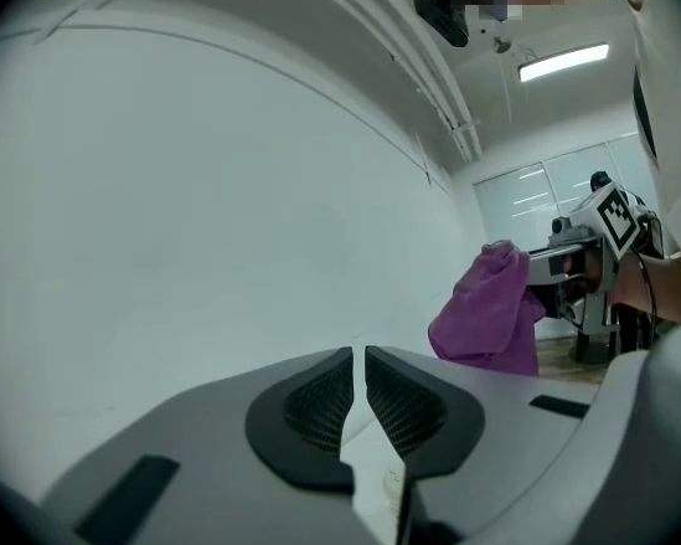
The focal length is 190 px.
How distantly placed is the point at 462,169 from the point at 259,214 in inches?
120.97

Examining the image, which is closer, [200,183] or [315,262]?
[200,183]

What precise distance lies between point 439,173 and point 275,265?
2.406 metres

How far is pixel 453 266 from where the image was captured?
1.529 meters

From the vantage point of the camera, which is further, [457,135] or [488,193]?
[488,193]

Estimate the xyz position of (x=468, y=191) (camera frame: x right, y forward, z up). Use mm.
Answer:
(1880, 2260, 1174)

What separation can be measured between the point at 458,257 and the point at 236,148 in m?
1.982

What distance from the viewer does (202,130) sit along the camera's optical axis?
366 mm

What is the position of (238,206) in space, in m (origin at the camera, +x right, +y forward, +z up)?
(-0.261, 0.431, 0.164)

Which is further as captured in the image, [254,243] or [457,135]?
[457,135]

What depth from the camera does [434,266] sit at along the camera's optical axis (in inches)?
47.43

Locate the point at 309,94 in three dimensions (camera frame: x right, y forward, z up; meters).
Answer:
(-0.159, 0.660, 0.827)

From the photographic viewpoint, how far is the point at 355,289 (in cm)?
66.2

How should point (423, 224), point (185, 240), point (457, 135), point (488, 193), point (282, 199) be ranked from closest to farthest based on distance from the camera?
point (185, 240) → point (282, 199) → point (423, 224) → point (457, 135) → point (488, 193)

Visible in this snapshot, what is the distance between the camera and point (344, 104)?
0.833 meters

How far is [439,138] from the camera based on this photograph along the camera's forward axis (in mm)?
2367

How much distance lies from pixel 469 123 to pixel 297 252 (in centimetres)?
236.7

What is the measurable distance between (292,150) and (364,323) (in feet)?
2.163

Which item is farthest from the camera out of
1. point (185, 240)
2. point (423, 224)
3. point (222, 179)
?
point (423, 224)

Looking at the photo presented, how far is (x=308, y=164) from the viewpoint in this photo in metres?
0.605

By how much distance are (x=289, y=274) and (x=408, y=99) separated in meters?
2.839

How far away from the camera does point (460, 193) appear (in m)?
2.341

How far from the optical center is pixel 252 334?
0.414 meters
